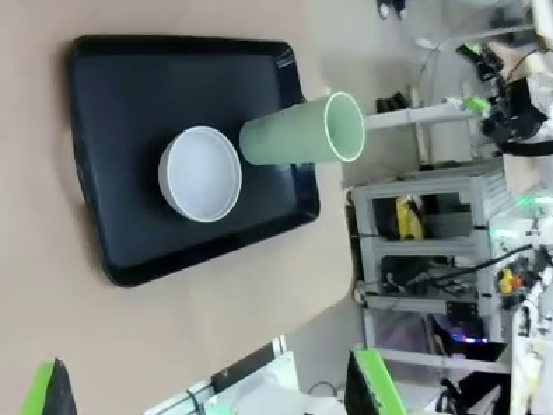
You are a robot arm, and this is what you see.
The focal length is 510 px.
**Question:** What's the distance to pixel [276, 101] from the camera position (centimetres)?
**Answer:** About 78 cm.

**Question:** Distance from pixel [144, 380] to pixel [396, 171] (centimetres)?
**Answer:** They're about 248 cm apart.

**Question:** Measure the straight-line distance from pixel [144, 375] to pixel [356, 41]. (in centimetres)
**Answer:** Around 246 cm.

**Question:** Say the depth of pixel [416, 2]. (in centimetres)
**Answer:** It's about 334 cm away.

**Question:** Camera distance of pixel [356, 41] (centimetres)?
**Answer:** Maybe 269 cm.

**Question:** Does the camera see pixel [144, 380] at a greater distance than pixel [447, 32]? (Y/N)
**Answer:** N

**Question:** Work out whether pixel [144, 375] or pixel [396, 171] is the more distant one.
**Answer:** Pixel [396, 171] is the farther one.

